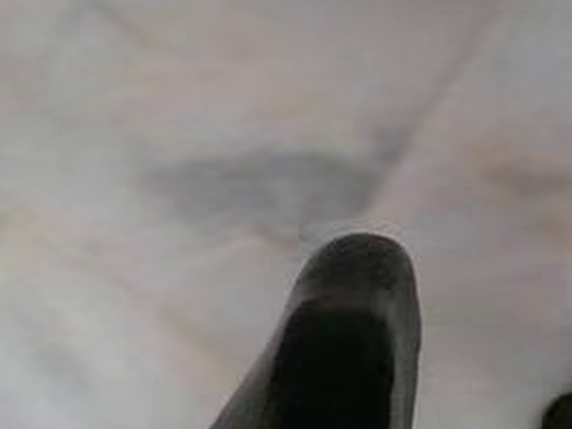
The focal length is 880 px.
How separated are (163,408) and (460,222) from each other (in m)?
0.274

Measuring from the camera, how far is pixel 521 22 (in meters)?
0.660

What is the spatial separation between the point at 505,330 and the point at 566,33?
23.1cm

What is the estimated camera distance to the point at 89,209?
0.759 meters

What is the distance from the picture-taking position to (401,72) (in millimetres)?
688

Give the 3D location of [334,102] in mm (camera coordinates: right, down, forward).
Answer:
(41, -89, 703)

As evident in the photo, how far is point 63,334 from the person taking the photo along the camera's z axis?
0.744m

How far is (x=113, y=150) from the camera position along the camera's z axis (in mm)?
764

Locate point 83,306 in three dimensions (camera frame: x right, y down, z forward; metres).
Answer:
(-0.162, 0.075, 0.741)

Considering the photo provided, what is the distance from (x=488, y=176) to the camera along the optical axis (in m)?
0.649

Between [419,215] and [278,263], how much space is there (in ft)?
0.384

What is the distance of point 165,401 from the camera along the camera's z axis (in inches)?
27.74

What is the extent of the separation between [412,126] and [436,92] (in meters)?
0.033

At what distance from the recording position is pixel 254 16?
0.755 meters

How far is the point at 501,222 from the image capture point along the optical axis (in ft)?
2.104

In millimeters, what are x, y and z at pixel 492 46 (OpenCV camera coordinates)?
(161, -130, 664)
